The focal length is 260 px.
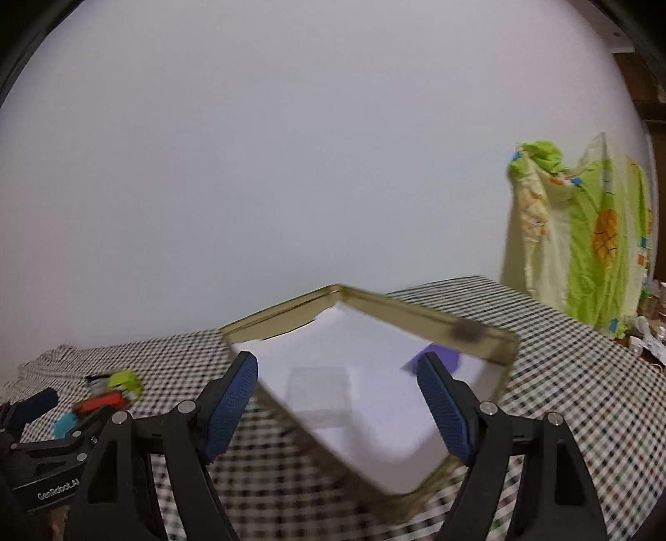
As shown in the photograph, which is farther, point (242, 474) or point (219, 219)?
point (219, 219)

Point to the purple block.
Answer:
(441, 356)

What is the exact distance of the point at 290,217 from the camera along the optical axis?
0.396 m

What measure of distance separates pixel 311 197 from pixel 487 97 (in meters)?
0.472

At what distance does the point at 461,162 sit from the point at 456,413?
50.2cm

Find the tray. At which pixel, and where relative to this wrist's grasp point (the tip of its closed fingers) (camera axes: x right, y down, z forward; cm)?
(487, 333), offset (15.2, 1.2, 9.5)

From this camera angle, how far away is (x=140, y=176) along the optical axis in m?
0.314

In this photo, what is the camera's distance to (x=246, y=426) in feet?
0.667

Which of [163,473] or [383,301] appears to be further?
[383,301]

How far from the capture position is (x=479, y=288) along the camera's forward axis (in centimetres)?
43.5

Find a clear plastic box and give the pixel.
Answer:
(319, 395)

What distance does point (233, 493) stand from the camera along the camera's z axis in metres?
0.133

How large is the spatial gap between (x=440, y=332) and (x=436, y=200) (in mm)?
278

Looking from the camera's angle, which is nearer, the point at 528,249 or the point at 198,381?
the point at 198,381

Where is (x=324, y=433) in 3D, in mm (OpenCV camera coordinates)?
(-9, 123, 188)

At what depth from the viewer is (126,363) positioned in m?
0.305

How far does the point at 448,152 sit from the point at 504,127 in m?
0.208

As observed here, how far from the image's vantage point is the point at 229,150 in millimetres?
340

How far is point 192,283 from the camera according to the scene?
1.284 feet

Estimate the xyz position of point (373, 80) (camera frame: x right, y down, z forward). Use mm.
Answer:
(65, -360, 340)
